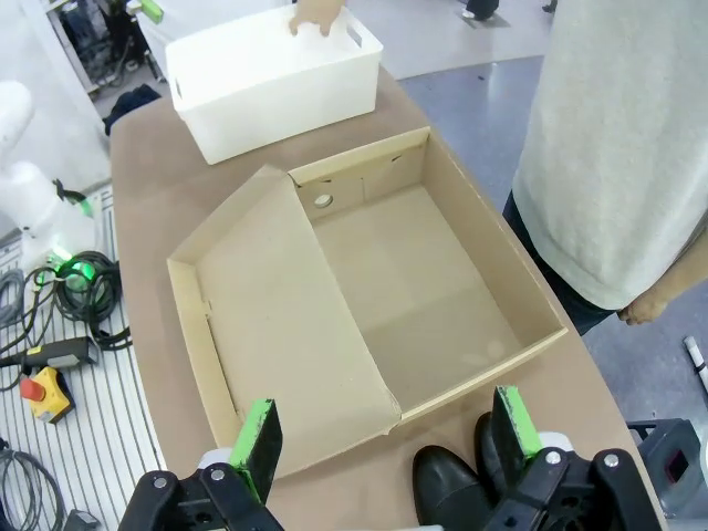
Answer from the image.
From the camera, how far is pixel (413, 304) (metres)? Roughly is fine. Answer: 0.54
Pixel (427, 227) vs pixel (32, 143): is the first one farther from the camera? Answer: No
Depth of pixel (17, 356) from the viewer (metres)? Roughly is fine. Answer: 0.59
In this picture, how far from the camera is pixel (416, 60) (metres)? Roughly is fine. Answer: 2.26
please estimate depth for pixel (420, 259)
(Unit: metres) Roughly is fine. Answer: 0.57
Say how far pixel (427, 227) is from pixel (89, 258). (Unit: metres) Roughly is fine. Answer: 0.65
